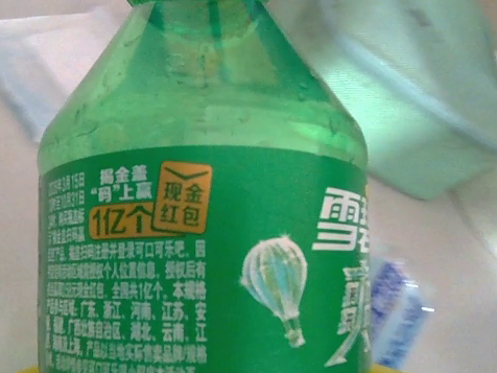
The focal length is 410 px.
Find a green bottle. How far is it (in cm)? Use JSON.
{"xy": [203, 313], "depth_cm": 6.0}
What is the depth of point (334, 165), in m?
0.07
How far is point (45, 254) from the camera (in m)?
0.08
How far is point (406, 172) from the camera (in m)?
0.38
